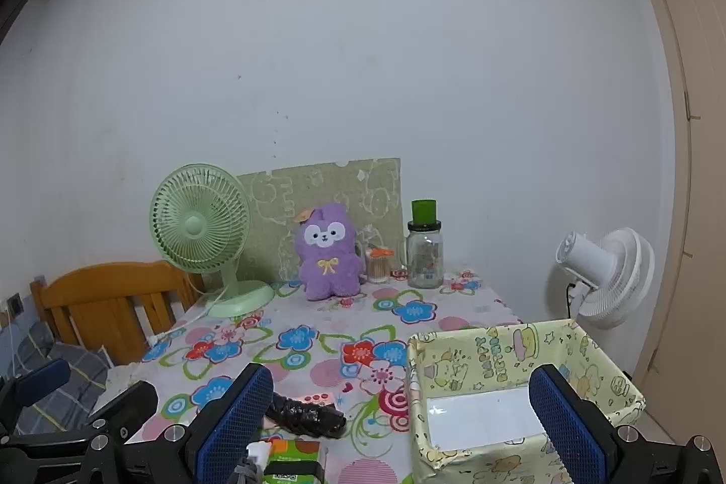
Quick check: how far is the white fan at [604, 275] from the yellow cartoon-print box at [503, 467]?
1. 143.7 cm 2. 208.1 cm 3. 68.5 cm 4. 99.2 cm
3
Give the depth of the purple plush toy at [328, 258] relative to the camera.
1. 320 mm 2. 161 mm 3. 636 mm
3
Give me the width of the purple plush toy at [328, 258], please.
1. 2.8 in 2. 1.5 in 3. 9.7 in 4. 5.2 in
4
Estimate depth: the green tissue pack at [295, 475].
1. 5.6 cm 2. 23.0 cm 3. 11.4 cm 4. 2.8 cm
2
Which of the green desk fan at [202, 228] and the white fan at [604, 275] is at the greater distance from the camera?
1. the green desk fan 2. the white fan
2
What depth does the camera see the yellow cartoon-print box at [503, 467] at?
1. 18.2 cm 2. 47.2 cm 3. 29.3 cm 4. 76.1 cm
1
